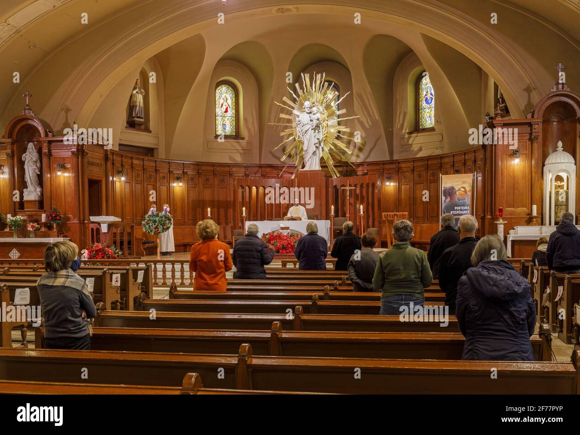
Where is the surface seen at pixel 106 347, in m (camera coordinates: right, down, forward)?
(-1.29, 0.92, 3.44)

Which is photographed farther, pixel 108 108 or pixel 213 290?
pixel 108 108

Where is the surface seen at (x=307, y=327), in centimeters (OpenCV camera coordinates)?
(14, 85, 378)

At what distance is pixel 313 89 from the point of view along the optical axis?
57.9 feet

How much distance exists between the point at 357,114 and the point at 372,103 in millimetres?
805

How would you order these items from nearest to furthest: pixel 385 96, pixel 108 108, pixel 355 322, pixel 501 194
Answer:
pixel 355 322 < pixel 501 194 < pixel 108 108 < pixel 385 96

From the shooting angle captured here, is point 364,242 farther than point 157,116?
No

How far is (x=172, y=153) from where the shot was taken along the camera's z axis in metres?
18.0

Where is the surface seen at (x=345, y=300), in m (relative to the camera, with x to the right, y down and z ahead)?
(0.56, 0.84, 4.95)

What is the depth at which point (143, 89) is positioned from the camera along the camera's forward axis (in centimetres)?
1725

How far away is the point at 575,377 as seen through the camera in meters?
2.39

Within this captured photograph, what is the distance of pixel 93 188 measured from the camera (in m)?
14.7

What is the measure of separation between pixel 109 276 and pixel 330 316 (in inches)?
134

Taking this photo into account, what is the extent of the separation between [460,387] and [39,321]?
4.54 meters

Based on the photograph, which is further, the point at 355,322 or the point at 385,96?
the point at 385,96

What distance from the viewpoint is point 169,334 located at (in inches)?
128

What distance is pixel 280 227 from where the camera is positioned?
12.4 m

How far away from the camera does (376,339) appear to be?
311 cm

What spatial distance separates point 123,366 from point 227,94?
1787 centimetres

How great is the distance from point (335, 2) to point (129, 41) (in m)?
5.84

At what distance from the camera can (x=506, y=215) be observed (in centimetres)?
1183

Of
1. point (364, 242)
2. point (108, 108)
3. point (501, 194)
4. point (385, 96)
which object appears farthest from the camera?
point (385, 96)

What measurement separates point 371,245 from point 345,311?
2.70 ft
